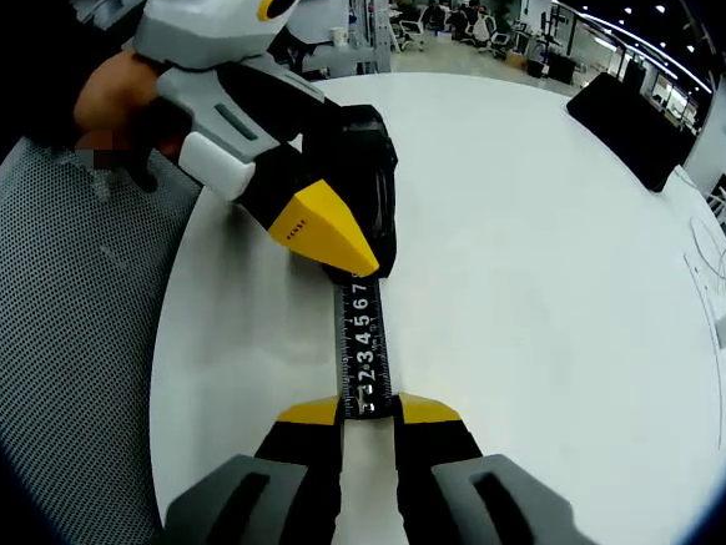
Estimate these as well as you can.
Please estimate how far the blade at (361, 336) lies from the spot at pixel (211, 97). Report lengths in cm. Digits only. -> 13.3
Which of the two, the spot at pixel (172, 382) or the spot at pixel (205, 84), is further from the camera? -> spot at pixel (172, 382)
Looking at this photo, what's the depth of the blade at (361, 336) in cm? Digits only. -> 12.6
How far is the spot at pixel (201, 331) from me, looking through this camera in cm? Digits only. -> 15.0
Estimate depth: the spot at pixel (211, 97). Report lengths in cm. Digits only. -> 8.3
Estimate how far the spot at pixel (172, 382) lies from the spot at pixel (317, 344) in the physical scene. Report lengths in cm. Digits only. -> 10.6
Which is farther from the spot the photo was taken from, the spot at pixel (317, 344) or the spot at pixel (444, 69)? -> spot at pixel (444, 69)
